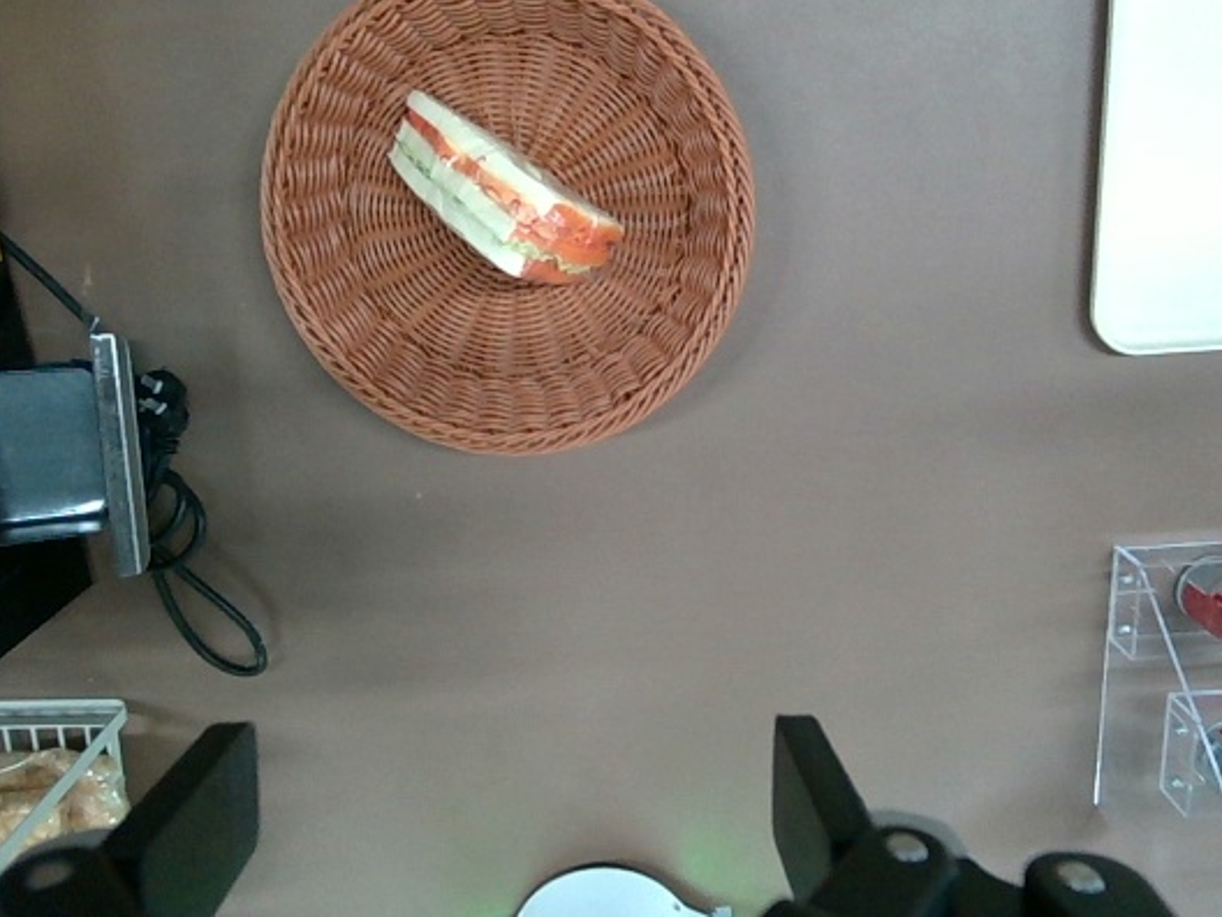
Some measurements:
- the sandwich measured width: 0.061 metres
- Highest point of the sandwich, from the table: 0.063 metres
